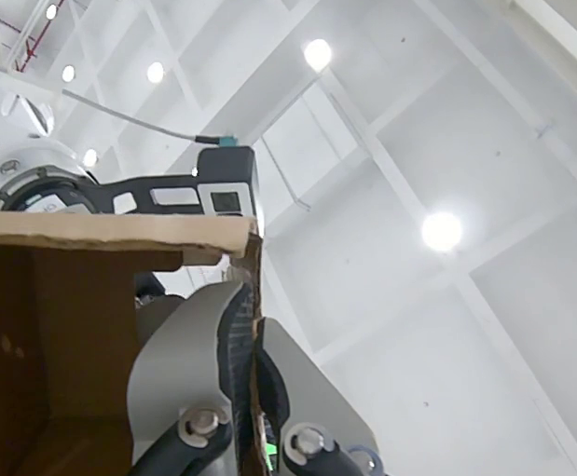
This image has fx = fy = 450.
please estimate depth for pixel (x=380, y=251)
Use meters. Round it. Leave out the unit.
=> 5.5
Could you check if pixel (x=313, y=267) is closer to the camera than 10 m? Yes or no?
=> Yes
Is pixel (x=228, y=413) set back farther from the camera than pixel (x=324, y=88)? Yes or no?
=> No
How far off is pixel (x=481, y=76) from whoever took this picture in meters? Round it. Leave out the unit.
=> 5.2
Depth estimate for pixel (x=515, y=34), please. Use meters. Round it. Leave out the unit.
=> 5.0
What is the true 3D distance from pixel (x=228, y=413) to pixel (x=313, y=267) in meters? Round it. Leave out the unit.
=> 5.9
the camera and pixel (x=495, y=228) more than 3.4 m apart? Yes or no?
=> Yes
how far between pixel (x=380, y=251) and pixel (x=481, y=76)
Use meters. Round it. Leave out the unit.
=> 2.1
